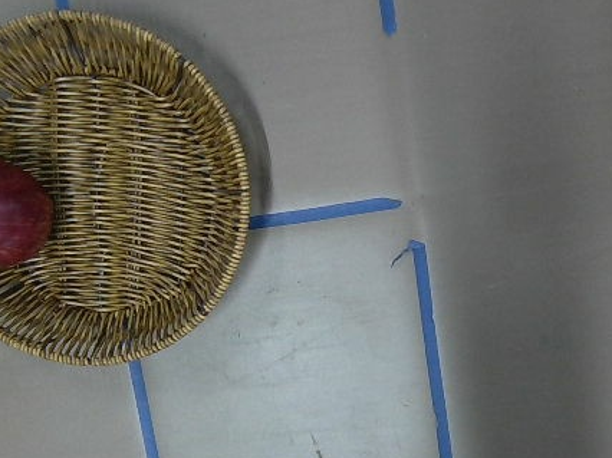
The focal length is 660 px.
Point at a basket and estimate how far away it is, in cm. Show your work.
Position in the image: (124, 193)
Endpoints: (37, 14), (124, 361)
Apparent size = √((124 - 37)² + (361 - 14)²) = 358 px
Real size ≈ 25.0 cm
Distance = focal length × real size / apparent size = 660 × 25.0 / 358 = 46.1 cm
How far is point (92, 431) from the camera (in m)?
0.53
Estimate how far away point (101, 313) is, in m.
0.51
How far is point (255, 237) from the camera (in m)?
0.51
